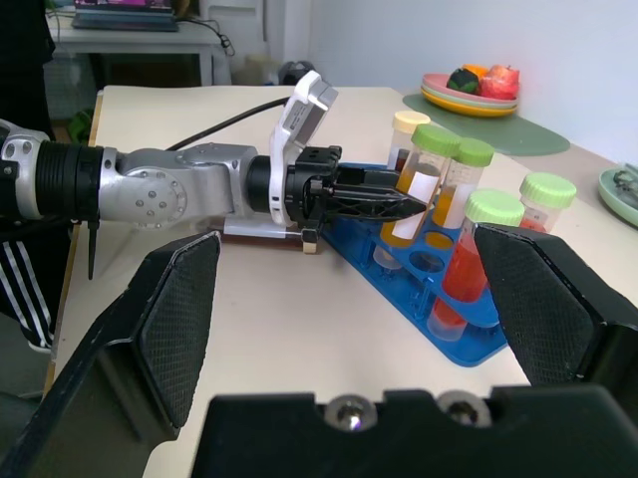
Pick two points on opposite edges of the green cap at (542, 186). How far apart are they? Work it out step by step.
True size ≈ 3.5 cm
Edge pixels: (525, 178), (571, 201)
Size in the image = √((571 − 525)² + (201 − 178)²) = 51 px
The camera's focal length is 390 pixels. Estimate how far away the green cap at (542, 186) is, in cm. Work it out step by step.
Depth = focal length × true size ÷ size in the image = 390 × 3.5 ÷ 51 = 26.8 cm
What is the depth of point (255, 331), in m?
0.296
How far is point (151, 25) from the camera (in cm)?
120.4
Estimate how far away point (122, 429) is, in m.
0.063
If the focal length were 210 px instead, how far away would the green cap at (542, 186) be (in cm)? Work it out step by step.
Depth = focal length × true size ÷ size in the image = 210 × 3.5 ÷ 51 = 14.4 cm
